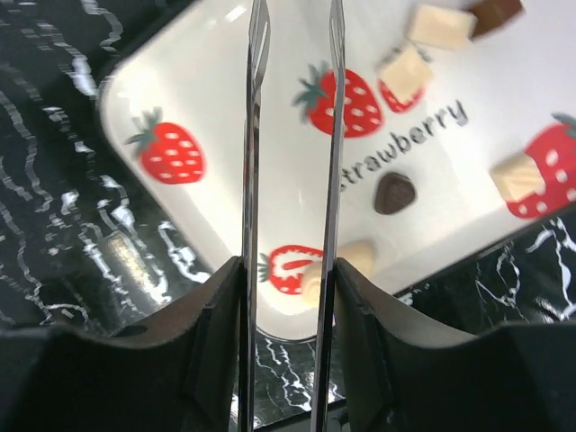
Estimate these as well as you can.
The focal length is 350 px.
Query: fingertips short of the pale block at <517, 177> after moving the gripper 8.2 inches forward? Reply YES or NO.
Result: NO
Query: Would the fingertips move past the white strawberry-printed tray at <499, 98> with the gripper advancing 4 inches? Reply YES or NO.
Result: NO
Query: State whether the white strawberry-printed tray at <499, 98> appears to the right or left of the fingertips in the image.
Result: right
